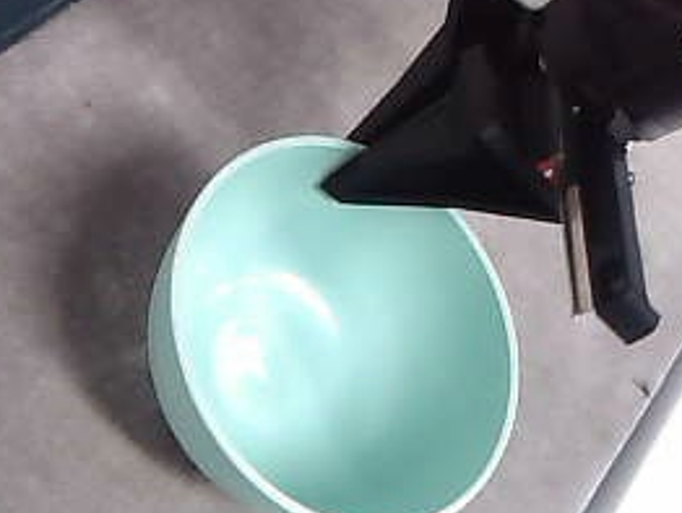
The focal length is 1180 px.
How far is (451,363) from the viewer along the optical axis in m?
0.383

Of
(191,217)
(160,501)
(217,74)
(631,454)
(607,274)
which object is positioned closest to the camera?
(607,274)

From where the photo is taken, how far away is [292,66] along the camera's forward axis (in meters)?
0.439

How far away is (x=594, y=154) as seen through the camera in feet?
1.022

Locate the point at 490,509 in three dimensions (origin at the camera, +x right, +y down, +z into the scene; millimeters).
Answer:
(54, 90, 415)

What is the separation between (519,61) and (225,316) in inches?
5.11

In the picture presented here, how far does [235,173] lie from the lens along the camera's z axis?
340mm

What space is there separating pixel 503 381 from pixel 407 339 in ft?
0.127

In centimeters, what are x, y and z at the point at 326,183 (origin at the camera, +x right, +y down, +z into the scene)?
(-0.4, -2.2, 36.7)

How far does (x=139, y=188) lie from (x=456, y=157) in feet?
0.379

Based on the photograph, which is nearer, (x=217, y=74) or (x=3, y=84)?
(x=3, y=84)

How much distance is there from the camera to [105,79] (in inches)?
15.64

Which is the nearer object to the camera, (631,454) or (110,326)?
(110,326)

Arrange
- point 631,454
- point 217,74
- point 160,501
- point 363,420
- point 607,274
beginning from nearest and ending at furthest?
point 607,274, point 160,501, point 363,420, point 217,74, point 631,454

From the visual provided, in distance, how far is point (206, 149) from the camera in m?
0.408

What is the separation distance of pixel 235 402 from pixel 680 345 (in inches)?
8.29

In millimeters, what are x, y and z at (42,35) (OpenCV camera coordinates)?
(-95, -70, 391)

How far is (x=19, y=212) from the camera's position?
367 millimetres

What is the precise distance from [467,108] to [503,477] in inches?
6.44

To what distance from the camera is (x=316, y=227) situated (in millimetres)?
382

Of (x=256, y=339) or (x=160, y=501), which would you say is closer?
(x=160, y=501)

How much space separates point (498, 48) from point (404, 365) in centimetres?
11.8

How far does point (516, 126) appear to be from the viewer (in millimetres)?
314
